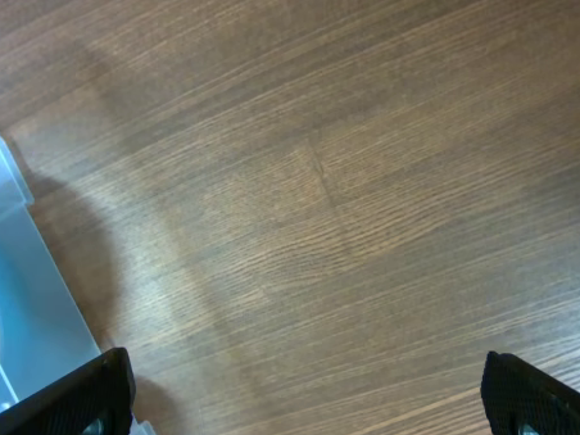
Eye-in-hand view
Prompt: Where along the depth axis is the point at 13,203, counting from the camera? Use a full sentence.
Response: The distance between the lens and the point at 13,203 is 14 in.

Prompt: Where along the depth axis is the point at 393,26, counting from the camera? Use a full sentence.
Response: The distance between the lens and the point at 393,26 is 12 in.

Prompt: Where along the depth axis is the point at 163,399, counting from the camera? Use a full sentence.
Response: The distance between the lens and the point at 163,399 is 14 in.

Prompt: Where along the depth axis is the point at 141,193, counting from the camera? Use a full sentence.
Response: The distance between the lens and the point at 141,193 is 13 in.

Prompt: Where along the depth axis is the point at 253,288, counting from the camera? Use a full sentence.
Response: The distance between the lens and the point at 253,288 is 13 in.

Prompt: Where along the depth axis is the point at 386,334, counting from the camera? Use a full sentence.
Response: The distance between the lens and the point at 386,334 is 12 in.

